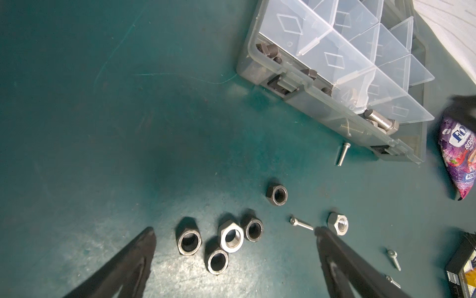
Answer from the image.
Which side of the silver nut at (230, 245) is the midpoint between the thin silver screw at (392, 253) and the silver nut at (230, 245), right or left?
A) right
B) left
A)

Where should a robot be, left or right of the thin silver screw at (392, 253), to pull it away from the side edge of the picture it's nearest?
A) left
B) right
A)

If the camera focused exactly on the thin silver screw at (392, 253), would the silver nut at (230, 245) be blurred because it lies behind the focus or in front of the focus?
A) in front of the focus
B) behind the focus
A)

